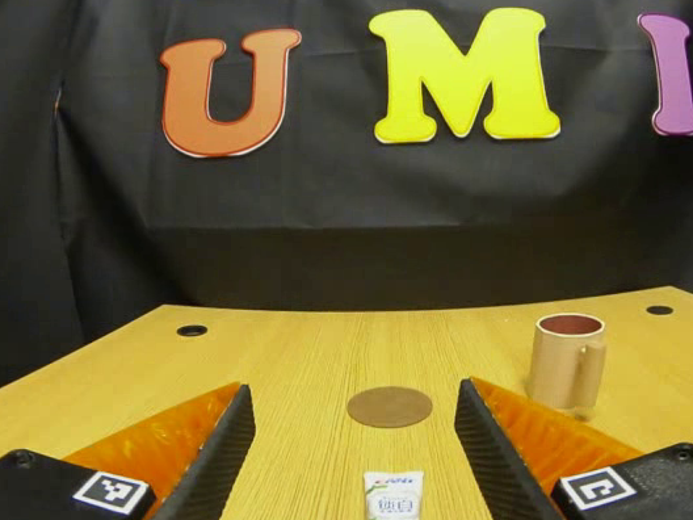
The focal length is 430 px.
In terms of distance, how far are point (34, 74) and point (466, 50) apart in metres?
0.836

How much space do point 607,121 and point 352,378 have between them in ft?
2.166

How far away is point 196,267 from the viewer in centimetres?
76.8

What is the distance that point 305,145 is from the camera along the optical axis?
709mm

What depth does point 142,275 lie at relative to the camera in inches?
30.75

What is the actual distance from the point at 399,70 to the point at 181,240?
0.535 meters

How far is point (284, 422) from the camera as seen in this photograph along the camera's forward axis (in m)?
0.393

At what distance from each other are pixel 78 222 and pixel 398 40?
28.63 inches

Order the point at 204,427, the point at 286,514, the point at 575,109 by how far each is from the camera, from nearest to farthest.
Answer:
the point at 204,427
the point at 286,514
the point at 575,109

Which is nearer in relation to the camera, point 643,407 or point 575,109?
point 643,407

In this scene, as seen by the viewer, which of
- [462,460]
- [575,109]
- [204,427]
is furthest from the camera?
[575,109]

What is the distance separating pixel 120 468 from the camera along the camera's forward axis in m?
0.089

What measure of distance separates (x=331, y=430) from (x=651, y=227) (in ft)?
2.330

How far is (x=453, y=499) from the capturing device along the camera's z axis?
0.265 metres

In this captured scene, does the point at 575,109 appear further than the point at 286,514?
Yes

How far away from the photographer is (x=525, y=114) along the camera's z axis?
0.652m

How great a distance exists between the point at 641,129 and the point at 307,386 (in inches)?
29.57

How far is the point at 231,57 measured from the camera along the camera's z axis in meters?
0.696

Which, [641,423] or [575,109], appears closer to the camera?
[641,423]

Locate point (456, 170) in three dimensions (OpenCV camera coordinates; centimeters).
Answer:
(18.7, -17.2, 68.3)

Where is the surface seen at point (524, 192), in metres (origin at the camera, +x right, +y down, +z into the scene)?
(0.307, -0.127, 0.669)

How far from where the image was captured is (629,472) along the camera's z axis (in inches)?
2.73

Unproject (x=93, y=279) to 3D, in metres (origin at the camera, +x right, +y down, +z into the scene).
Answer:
(-0.509, 0.056, 0.741)
